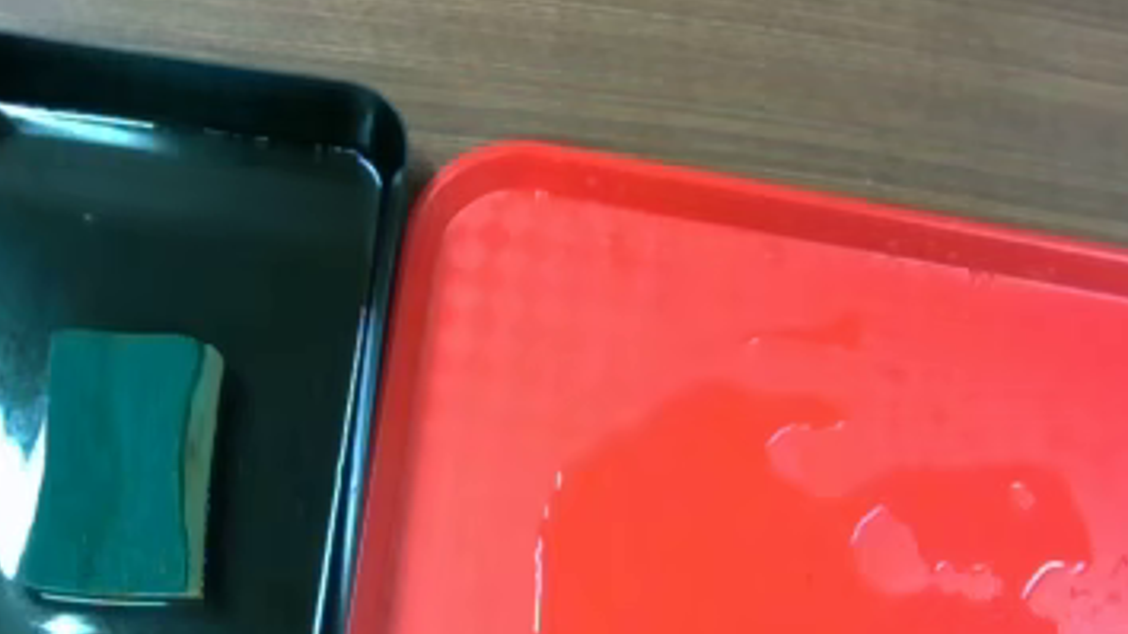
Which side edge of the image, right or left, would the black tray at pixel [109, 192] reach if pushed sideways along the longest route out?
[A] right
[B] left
[A] right

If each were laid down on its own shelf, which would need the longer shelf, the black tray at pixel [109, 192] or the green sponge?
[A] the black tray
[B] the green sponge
[A] the black tray

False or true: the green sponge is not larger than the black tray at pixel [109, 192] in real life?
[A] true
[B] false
[A] true

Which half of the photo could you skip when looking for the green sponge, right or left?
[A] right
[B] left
[A] right

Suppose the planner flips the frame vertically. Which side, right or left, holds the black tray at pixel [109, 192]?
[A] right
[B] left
[B] left

